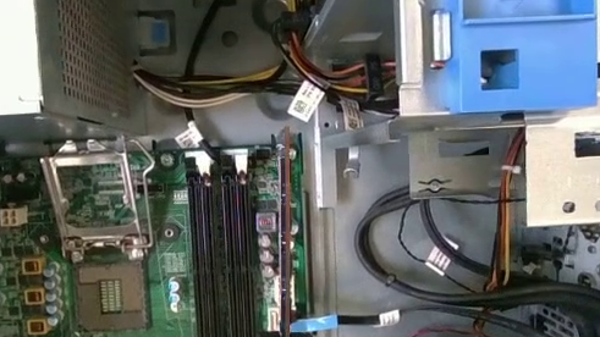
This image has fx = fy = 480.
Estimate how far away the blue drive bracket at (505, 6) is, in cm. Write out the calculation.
Physical size ≈ 4.6 cm
Endpoints: (424, 6), (596, 6)
Size in pixels = 596 − 424 = 172 px
Depth = focal length × physical size / size in pixels = 480 × 4.6 / 172 = 12.8 cm
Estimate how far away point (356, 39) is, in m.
0.229
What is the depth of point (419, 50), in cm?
13.8
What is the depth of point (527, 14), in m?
0.137
